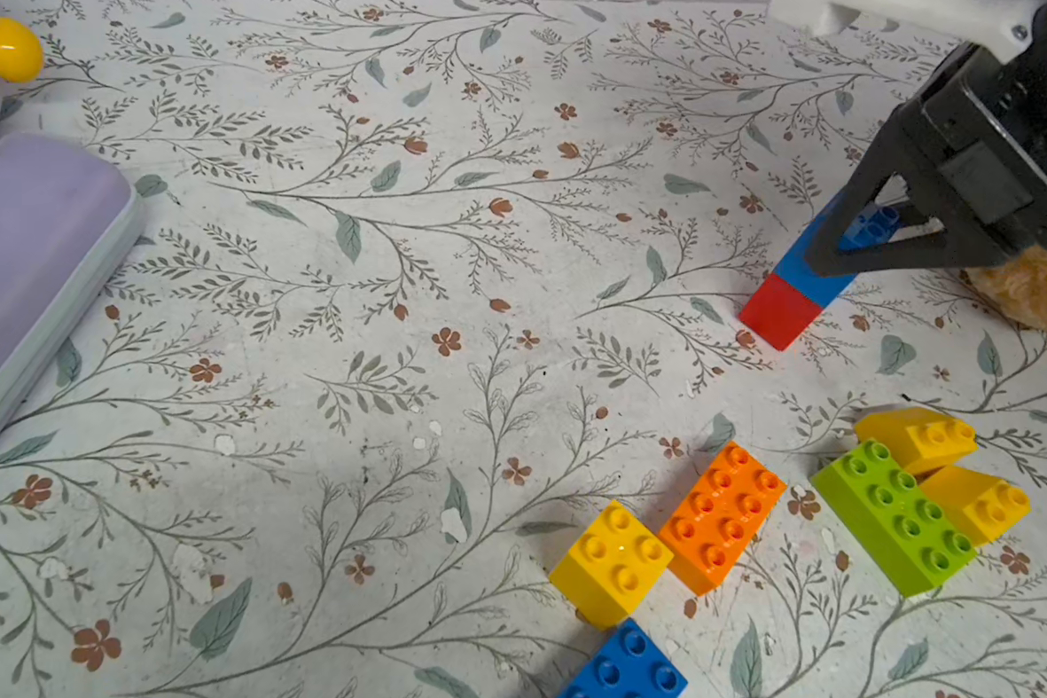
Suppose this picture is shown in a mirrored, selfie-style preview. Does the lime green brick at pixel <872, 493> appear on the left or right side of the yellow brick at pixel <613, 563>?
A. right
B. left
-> B
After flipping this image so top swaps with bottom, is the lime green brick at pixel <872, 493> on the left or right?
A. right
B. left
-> A
